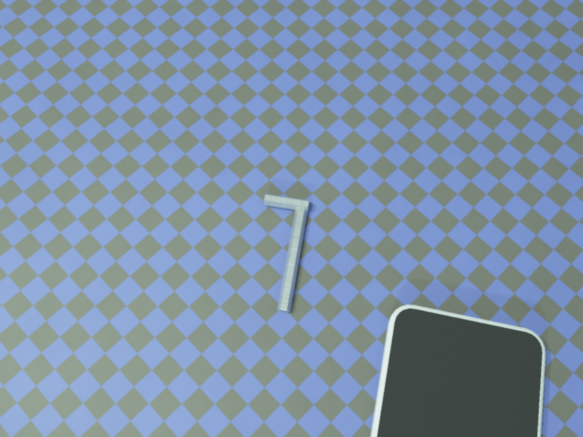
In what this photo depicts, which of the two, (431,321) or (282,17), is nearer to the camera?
(431,321)

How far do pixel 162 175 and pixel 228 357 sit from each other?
107mm

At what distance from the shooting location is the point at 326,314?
0.996ft

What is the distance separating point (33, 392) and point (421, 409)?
0.185 m

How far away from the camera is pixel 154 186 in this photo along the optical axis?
0.330 m

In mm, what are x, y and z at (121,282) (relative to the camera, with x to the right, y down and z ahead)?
(-88, 33, 310)

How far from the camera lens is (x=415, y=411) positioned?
278mm

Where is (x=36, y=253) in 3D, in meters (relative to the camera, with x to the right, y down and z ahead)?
(-0.134, 0.019, 0.315)

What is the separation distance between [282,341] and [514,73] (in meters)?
0.209

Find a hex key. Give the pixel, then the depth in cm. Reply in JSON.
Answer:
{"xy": [293, 245], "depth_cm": 31.1}

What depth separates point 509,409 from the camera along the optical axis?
279mm

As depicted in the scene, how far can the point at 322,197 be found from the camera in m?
0.327

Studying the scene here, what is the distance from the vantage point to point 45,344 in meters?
0.298

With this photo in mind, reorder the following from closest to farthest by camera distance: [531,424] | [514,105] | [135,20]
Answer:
[531,424] → [514,105] → [135,20]

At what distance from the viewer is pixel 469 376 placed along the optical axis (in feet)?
0.932

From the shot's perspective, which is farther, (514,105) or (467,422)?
(514,105)

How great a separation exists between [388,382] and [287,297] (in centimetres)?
6.3

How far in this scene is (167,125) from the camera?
1.127ft
